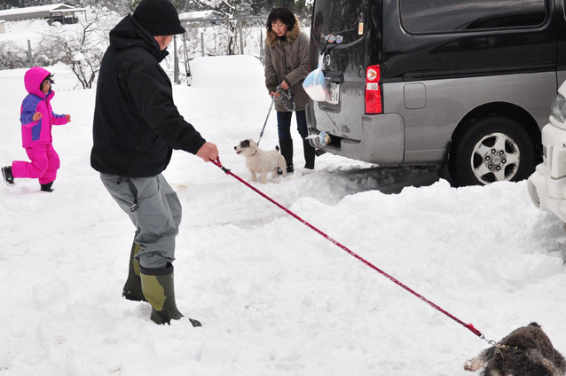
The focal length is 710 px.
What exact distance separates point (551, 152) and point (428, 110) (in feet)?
6.27

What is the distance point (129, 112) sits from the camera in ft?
12.8

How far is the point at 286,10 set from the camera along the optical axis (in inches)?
315

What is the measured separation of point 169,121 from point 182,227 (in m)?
2.65

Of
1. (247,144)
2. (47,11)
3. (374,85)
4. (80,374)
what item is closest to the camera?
(80,374)

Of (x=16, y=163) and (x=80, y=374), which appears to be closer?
(x=80, y=374)

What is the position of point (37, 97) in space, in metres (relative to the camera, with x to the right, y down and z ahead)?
(-2.71, -0.99, 7.92)

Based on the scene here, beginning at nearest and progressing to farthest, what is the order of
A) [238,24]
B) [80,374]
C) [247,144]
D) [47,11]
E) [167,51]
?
[80,374]
[167,51]
[247,144]
[238,24]
[47,11]

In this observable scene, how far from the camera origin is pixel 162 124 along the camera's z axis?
3.74 metres

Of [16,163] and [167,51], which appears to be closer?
[167,51]

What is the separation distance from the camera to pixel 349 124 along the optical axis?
264 inches

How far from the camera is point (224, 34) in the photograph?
2406 centimetres

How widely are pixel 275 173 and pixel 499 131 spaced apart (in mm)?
2639

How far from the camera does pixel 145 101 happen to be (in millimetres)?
3764

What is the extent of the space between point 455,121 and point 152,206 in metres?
3.42

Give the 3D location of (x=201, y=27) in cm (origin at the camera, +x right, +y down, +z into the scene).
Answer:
(-270, -533, 2377)

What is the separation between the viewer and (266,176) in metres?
7.91

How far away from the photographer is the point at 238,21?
22910 mm

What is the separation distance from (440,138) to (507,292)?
232 cm

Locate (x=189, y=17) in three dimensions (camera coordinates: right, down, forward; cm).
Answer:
(-369, -673, 2817)

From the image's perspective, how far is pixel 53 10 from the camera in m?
52.0

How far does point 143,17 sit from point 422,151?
3.30 metres

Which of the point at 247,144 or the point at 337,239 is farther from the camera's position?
the point at 247,144
